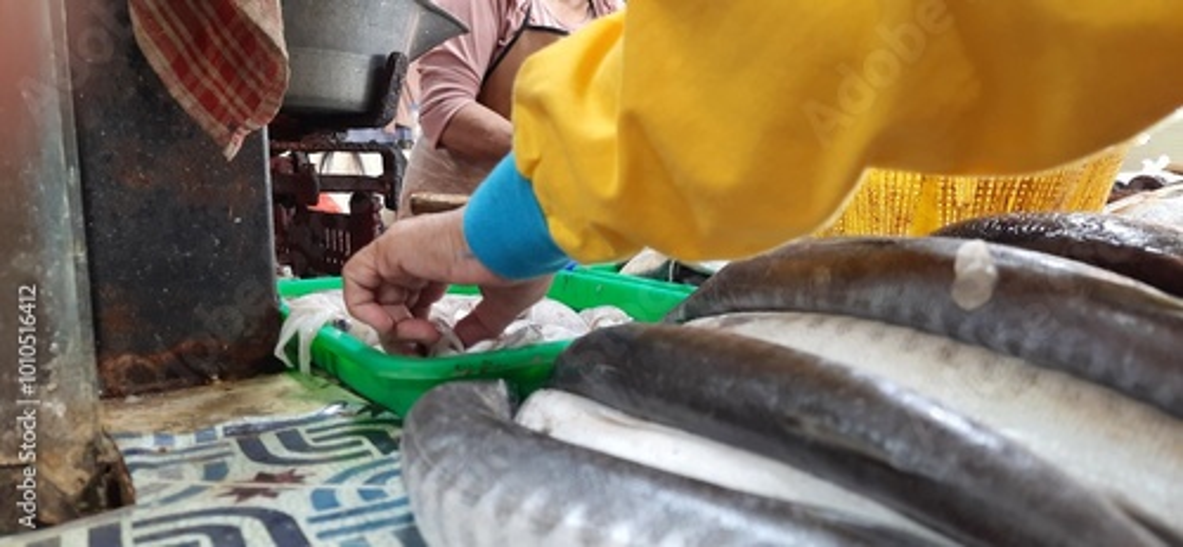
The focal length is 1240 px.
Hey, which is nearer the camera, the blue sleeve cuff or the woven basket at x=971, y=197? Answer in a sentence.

In the comparison between the blue sleeve cuff and the woven basket at x=971, y=197, the closer to the camera is the blue sleeve cuff.

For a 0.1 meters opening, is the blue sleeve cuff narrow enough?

yes

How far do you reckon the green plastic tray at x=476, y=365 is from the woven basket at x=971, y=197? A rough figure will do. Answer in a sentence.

In the real scene, the green plastic tray at x=476, y=365 and the woven basket at x=971, y=197 are separated by 0.65 meters, point to point.

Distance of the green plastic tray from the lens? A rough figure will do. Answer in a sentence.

The estimated depth of the green plastic tray from the camera is 0.99 meters.

